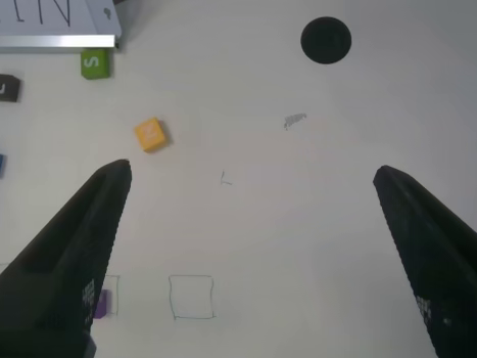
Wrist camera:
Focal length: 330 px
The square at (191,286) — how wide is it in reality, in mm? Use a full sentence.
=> The square at (191,286) measures 48 mm across.
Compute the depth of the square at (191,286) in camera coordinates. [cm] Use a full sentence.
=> The depth of the square at (191,286) is 37.5 cm.
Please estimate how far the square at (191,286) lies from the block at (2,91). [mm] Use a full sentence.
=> As the crow flies, the square at (191,286) to the block at (2,91) is 324 mm.
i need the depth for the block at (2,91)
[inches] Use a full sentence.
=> Measured from the camera, the block at (2,91) is 15.5 in away.
